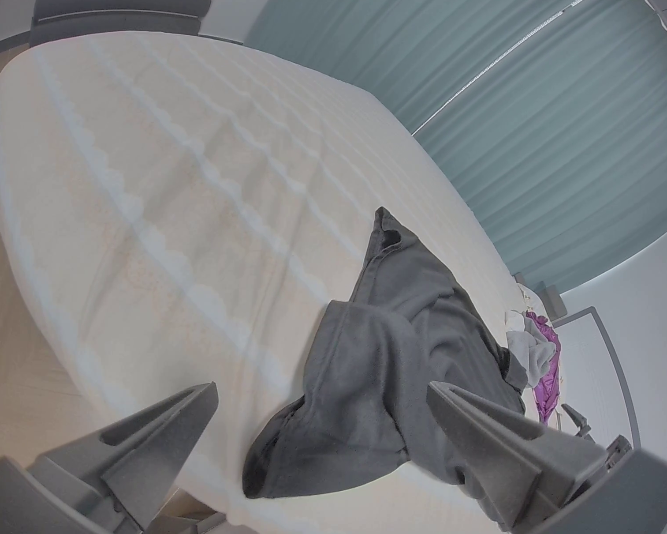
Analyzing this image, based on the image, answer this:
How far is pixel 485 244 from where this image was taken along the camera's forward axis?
3.199 feet

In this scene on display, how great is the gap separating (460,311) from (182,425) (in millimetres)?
380

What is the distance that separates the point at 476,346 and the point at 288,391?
354 millimetres

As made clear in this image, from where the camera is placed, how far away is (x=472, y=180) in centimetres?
138.2

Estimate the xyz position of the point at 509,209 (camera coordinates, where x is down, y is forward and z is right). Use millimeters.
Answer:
(-411, 1354, 1231)

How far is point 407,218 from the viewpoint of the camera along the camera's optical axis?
39.7 cm

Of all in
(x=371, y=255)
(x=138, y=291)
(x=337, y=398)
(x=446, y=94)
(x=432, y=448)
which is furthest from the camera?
(x=446, y=94)

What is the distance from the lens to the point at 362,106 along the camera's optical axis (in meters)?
0.728

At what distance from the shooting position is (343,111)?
20.28 inches

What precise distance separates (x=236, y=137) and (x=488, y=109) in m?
1.639

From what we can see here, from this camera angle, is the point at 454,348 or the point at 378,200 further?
the point at 378,200

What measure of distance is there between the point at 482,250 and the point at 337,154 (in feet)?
2.478

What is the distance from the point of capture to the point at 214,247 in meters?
0.146

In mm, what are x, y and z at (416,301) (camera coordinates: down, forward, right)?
(38, 250, 95)

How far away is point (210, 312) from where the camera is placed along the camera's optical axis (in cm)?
12.7

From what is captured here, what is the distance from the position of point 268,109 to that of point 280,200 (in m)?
0.189

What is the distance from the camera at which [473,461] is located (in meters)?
0.053

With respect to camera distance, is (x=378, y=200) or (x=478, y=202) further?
(x=478, y=202)

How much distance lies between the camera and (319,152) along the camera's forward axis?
1.017 feet

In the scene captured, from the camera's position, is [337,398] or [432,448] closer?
[337,398]

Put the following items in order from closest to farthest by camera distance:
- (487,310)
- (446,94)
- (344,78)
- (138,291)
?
(138,291), (487,310), (446,94), (344,78)

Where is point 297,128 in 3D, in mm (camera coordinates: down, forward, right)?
(-206, 308, -51)

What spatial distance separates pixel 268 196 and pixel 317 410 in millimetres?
178
